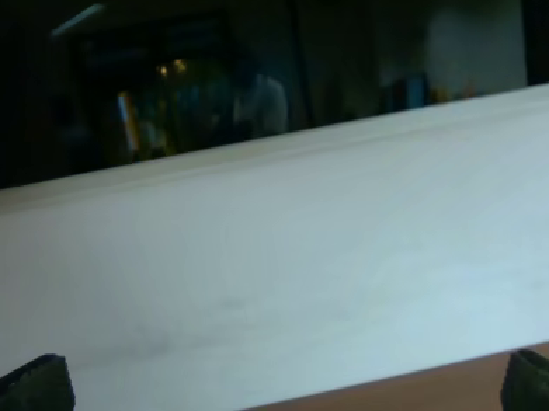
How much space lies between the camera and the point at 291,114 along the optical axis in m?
0.66

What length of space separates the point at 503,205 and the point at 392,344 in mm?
260

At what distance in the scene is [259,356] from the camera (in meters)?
0.67

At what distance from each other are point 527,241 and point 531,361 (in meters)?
0.65

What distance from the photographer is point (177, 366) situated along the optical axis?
2.181ft

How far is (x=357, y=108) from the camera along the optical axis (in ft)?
2.16

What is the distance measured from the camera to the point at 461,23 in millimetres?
648

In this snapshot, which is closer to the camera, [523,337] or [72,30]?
[72,30]

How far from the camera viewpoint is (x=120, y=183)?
24.74 inches

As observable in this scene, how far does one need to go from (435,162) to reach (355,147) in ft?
0.38

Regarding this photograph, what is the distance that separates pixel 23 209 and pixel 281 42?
0.42 metres

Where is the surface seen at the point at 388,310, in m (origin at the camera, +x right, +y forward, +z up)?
(0.168, 0.663, -0.155)

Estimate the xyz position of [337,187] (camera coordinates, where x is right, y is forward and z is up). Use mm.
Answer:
(88, 634, 25)

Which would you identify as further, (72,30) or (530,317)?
(530,317)

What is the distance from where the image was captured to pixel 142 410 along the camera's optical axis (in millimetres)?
673

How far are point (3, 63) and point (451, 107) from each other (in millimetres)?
623

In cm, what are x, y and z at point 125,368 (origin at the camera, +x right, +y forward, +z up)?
(-21.6, 66.3, -23.7)

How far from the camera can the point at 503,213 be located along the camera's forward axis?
64.5 cm

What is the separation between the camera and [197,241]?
0.64m

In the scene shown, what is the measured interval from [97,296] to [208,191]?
0.22 meters
